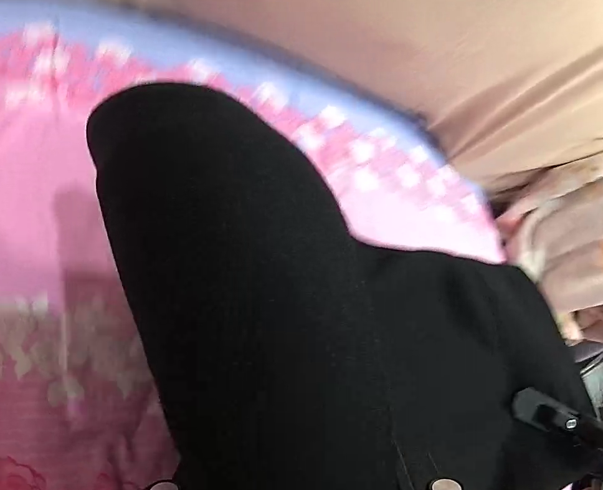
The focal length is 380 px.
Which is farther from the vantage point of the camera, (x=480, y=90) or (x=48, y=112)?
(x=480, y=90)

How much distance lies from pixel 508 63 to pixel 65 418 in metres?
0.65

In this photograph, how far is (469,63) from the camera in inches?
18.58

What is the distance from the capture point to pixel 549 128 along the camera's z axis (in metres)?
0.58

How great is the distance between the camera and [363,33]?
0.42 meters

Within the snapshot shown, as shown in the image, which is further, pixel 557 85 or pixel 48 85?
pixel 557 85

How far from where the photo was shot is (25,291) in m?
0.16

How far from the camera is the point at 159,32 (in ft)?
1.23

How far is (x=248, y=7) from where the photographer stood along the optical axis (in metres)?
0.37

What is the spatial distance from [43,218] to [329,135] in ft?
1.15

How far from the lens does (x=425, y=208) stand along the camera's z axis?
53.4 centimetres

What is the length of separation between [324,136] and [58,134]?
1.013ft

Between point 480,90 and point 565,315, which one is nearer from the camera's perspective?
point 480,90

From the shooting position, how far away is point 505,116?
0.57m

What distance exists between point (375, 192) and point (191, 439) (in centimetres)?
41.2

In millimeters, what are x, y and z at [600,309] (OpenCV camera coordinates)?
(560, 91, 548)

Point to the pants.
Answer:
(257,339)

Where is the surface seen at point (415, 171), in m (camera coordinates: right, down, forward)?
(0.177, -0.121, 0.580)
